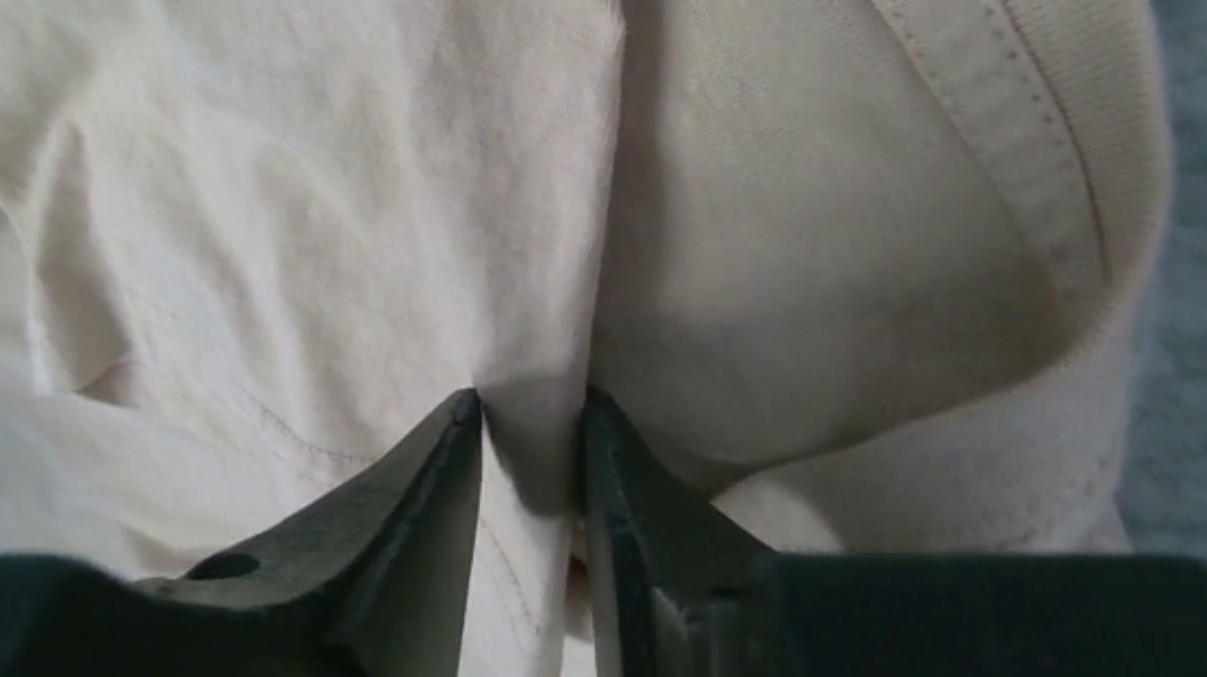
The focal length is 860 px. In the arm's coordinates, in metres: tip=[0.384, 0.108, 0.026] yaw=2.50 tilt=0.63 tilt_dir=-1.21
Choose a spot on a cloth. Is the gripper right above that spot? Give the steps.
Cloth: pixel (739, 107)
Going straight down, the gripper lands at: (533, 407)
Error right in the picture: about 0.027 m
Error up in the picture: about 0.055 m
Picture right, in the arm's axes = (cos(yaw), sin(yaw)) = (cos(2.50), sin(2.50)) = (-0.801, 0.598)
Picture up, in the arm's axes = (-sin(yaw), cos(yaw)) = (-0.598, -0.801)
Move = error right * picture right + error up * picture up = 0.027 * (-0.801, 0.598) + 0.055 * (-0.598, -0.801) = (-0.055, -0.028) m
Target = tip + move = (0.384, 0.108) + (-0.055, -0.028) = (0.329, 0.080) m
Length of the move = sqrt((-0.055)^2 + (-0.028)^2) = 0.062 m
Lined up (within 0.02 m)? 0.062 >= 0.02, so no
